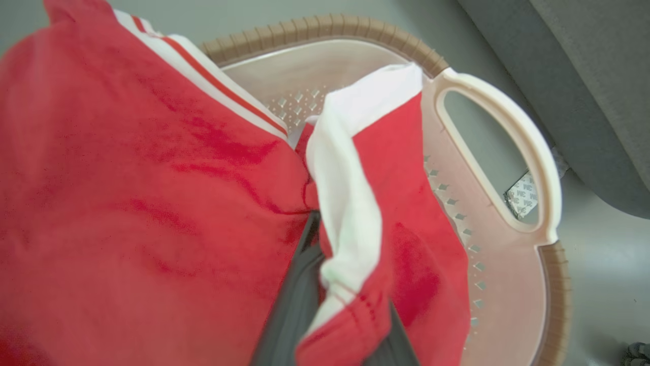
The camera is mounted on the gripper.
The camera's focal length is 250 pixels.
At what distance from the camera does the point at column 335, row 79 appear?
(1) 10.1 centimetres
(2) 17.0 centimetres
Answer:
2
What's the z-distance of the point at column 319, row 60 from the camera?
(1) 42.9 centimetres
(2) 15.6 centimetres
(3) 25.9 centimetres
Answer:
2
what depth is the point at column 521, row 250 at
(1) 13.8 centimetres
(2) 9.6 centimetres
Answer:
1
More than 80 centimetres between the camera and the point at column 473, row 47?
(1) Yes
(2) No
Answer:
2
